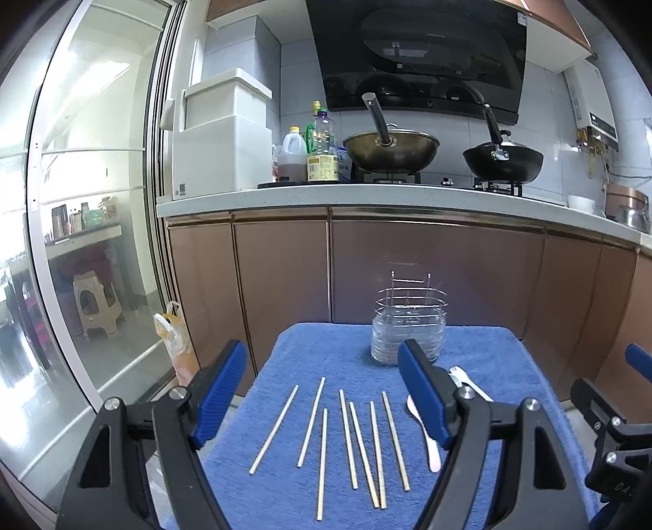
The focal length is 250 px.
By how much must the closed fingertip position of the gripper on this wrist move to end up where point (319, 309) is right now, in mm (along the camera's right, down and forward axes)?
(-9, 56, 514)

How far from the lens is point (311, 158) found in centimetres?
74.3

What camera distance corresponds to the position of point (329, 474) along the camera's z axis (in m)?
0.247

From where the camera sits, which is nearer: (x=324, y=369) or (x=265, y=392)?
(x=265, y=392)

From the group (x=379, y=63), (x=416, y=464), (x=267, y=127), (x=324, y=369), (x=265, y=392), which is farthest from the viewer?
(x=267, y=127)

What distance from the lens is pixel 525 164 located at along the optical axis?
0.545 m

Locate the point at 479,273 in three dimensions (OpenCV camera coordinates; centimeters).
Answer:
(37.8, -0.3, 52.2)

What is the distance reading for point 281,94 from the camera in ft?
3.228

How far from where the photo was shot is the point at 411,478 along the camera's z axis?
227 millimetres

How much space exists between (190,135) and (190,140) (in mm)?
16

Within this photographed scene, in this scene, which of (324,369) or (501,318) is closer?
(324,369)

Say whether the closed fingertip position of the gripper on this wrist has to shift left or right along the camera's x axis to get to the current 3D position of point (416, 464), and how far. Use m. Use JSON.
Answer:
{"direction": "right", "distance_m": 0.126}

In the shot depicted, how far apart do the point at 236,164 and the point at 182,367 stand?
78.4 cm

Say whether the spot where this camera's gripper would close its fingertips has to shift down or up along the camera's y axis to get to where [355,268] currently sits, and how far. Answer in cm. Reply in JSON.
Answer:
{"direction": "up", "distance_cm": 4.9}

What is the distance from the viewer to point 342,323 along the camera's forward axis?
637 millimetres

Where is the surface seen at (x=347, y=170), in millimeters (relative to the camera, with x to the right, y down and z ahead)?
(94, -390, 882)

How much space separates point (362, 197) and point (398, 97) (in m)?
0.694

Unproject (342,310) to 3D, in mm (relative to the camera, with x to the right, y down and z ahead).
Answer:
(50, 93, 631)

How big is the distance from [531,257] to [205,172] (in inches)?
35.26

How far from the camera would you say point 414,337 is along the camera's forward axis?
1.414 ft

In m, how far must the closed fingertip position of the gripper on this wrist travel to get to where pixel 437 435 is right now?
0.079

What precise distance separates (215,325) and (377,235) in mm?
571

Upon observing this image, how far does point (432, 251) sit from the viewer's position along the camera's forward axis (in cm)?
53.4

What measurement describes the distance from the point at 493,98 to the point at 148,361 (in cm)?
186.9

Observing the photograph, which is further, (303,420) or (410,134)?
(410,134)

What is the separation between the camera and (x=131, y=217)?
748mm

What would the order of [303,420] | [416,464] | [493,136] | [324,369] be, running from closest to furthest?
[416,464] < [303,420] < [324,369] < [493,136]
